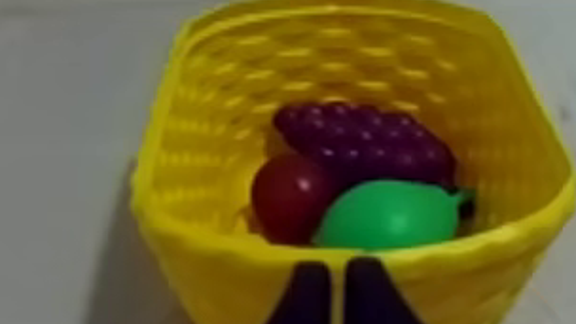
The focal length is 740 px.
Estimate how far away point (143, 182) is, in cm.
29.5
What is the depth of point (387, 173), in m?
0.400
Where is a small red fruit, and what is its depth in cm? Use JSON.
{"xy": [290, 194], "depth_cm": 38.5}
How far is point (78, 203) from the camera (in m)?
0.452
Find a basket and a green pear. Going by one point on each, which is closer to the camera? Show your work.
Basket: at (234, 292), depth ≈ 26.7 cm
Green pear: at (391, 215), depth ≈ 34.9 cm
Depths: 26.7 < 34.9
Closer to the camera: basket
